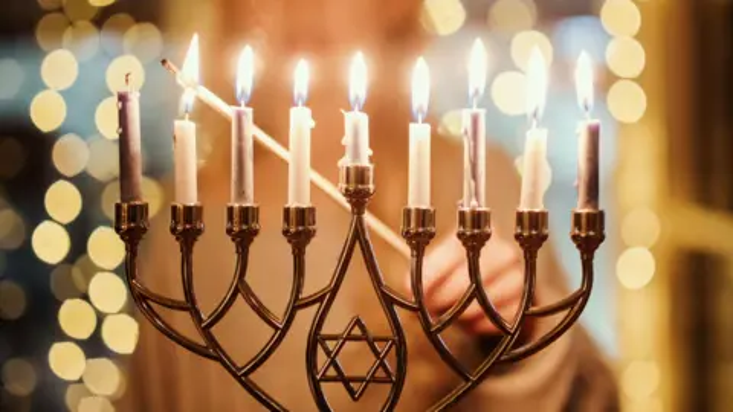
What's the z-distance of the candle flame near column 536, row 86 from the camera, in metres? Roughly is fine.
about 0.62 metres
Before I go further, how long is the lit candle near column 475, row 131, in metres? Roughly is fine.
about 0.08 metres
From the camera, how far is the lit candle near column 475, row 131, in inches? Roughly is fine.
about 24 inches
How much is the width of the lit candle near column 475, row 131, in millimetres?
about 10 millimetres
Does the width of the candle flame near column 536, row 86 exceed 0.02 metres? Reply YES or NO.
NO
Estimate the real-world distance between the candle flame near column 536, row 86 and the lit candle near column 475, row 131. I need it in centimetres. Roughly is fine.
about 4 centimetres
